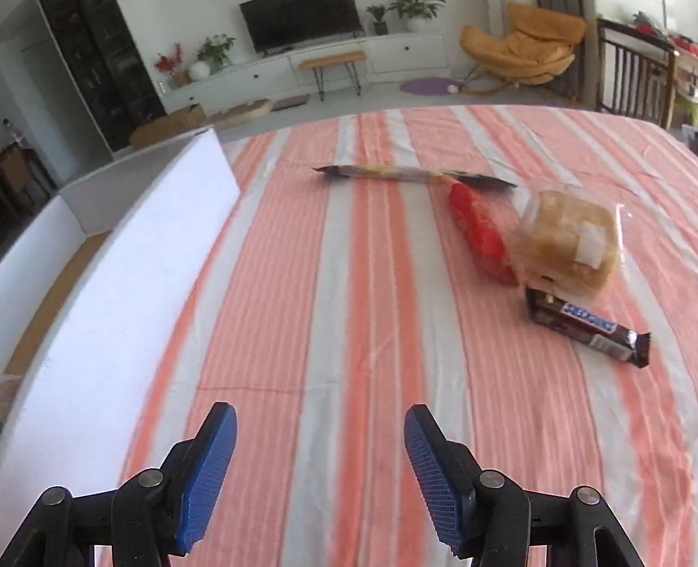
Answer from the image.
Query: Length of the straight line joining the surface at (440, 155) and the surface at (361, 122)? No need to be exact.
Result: Approx. 18 cm
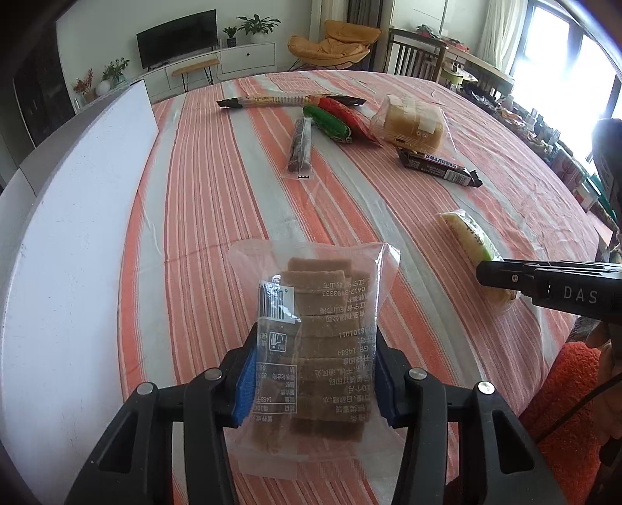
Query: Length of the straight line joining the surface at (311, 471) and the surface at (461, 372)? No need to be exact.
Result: Approx. 11 cm
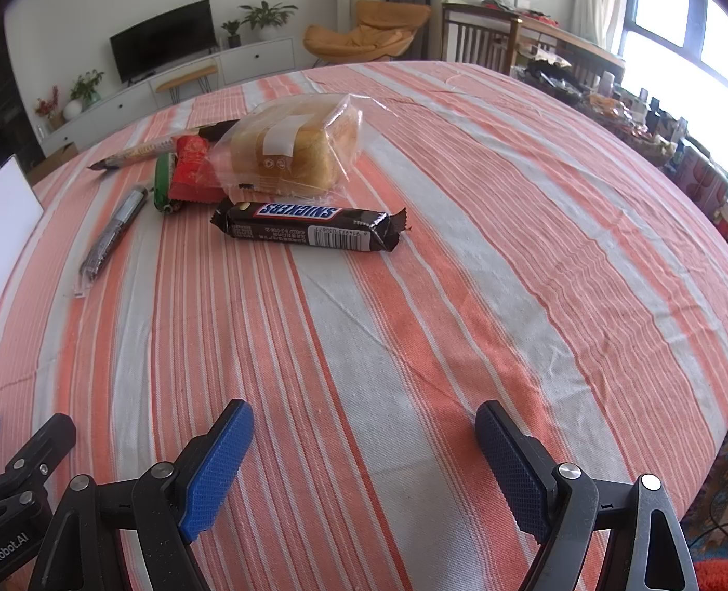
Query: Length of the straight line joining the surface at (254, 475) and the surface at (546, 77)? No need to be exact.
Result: Approx. 95 cm
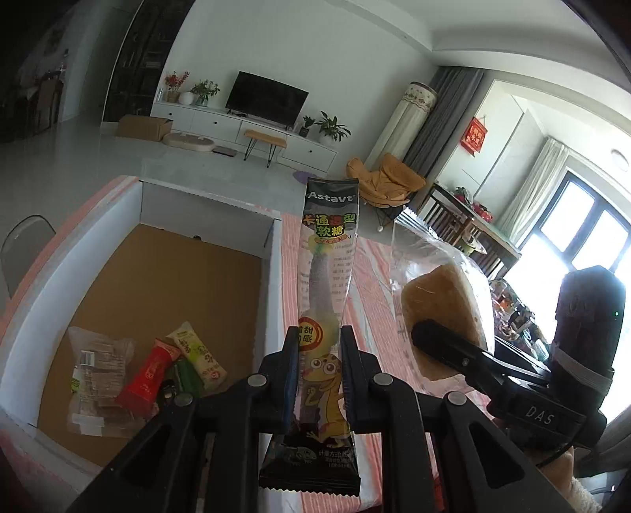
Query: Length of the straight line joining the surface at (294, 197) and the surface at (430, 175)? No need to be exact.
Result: Approx. 156 cm
